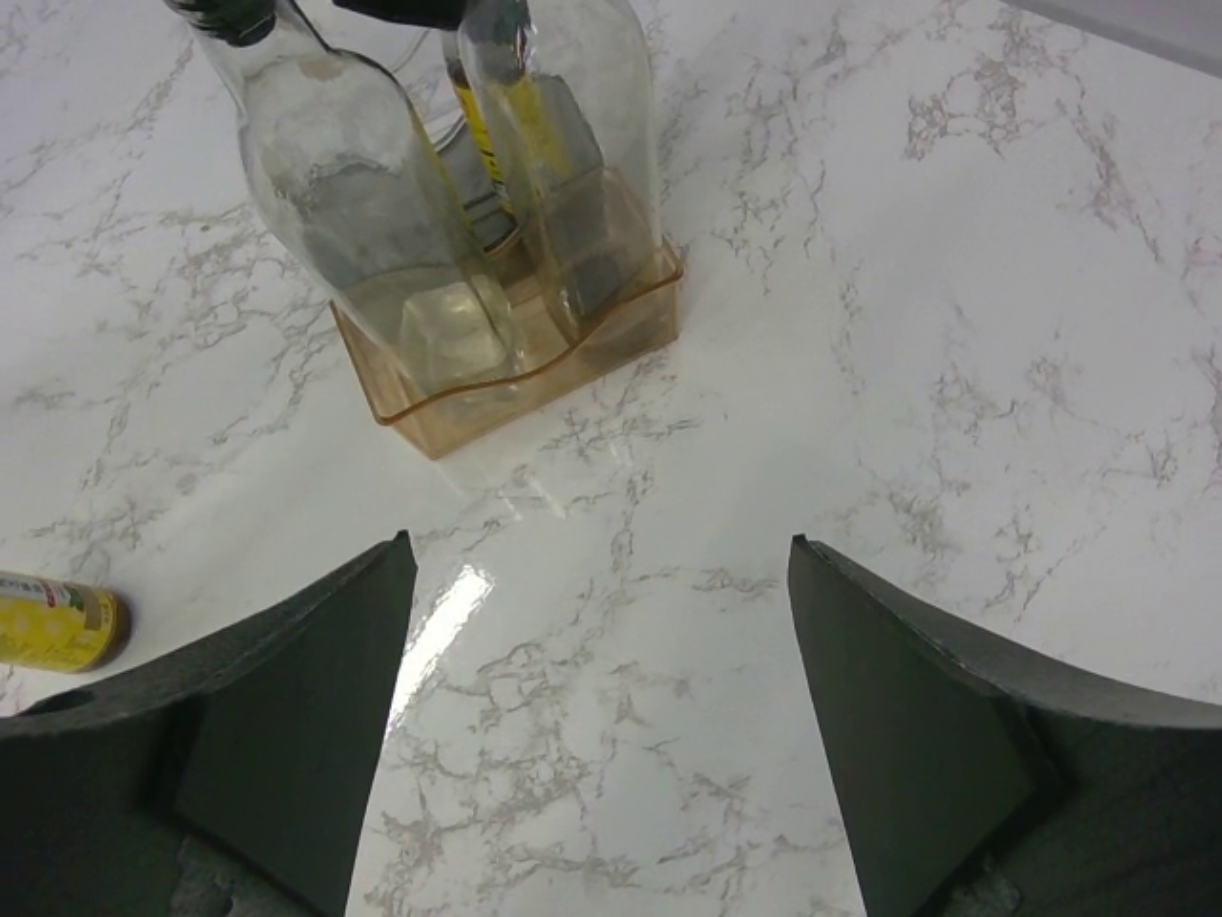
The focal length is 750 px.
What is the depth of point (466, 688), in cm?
36.2
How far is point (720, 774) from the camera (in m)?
0.335
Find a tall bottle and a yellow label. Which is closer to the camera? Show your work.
Tall bottle: pixel (346, 176), depth ≈ 23.5 cm
Yellow label: pixel (58, 625), depth ≈ 34.9 cm
Comparison: 23.5 < 34.9
Closer: tall bottle
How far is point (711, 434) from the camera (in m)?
0.391
